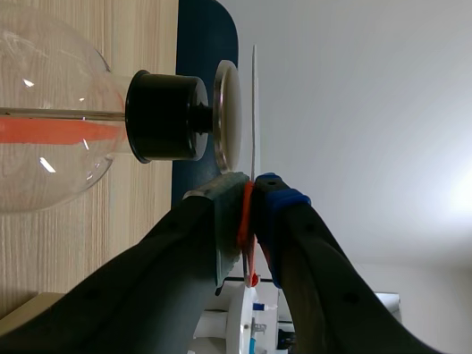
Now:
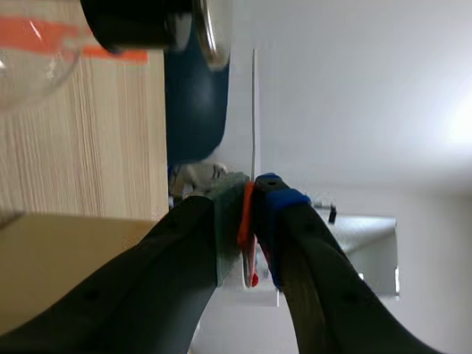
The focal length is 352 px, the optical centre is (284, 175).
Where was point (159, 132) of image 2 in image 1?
[164, 211]
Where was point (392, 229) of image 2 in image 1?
[396, 305]
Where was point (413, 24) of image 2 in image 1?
[402, 106]
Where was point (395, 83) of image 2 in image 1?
[389, 159]
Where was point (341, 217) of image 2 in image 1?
hidden
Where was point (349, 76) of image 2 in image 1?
[346, 153]
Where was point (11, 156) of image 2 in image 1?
[32, 239]
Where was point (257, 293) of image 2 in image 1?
out of view
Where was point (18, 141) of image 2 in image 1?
[40, 225]
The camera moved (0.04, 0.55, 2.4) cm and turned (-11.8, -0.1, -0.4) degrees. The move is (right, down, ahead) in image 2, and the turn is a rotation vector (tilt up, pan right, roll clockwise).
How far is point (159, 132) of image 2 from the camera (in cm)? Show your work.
Match in image 1: (164, 211)
Lens distortion: small
Corrected for the turn = (164, 211) rotated by (11.8, 0.1, 0.4) degrees = (165, 137)
Disparity in x = 165 − 159 = 6 px, too small to triangulate
Depth by eye ≈ 49.3 cm
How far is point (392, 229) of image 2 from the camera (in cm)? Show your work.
Match in image 1: (396, 305)
Lens distortion: small
Corrected for the turn = (396, 305) rotated by (11.8, 0.1, 0.4) degrees = (390, 228)
Disparity in x = 390 − 392 = -2 px, too small to triangulate
Depth by eye ≈ 255.9 cm
